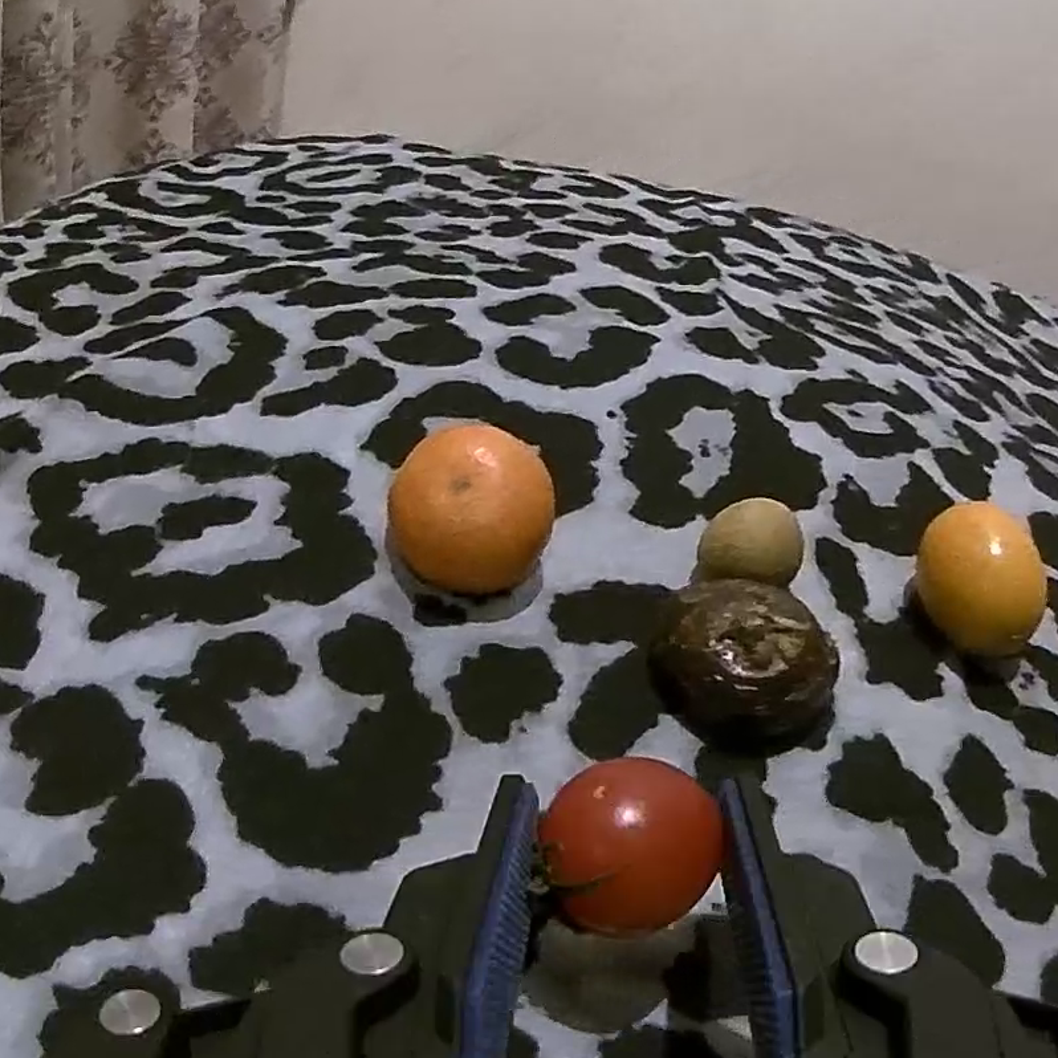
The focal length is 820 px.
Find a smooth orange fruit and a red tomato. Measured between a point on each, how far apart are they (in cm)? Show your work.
Smooth orange fruit: pixel (471, 501), depth ≈ 17.6 cm
Red tomato: pixel (633, 842), depth ≈ 10.9 cm
Difference in the image plane ≈ 6.4 cm
Depth difference = 17.6 - 10.9 = 6.7 cm
Total distance = √(difference in the image plane² + depth difference²) = √(6.4² + 6.7²) = 9.3 cm
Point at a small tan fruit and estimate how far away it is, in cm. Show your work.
Position in the image: (757, 544)
Edges: (702, 535), (803, 544)
Span in the image = √((803 - 702)² + (544 - 535)²) = 101 px
Real span ≈ 2.6 cm
Distance = focal length · real span / span in the image = 820 · 2.6 / 101 = 21.1 cm
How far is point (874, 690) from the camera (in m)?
0.200
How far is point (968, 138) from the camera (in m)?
0.982
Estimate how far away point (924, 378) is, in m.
0.341
